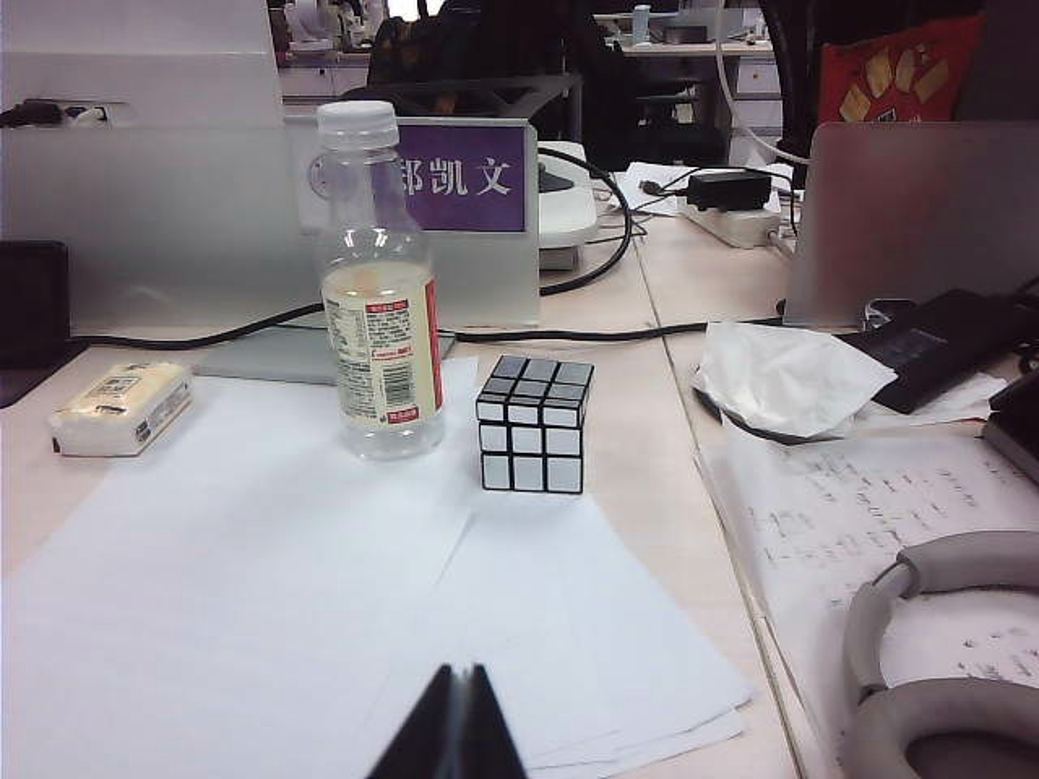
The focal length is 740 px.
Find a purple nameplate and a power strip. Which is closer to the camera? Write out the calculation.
Purple nameplate: pixel (463, 171), depth ≈ 56.6 cm
Power strip: pixel (741, 228), depth ≈ 81.2 cm
Compare the depths: 56.6 < 81.2
Closer to the camera: purple nameplate
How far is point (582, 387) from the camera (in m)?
0.41
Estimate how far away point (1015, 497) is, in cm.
40.9
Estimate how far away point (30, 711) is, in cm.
29.5
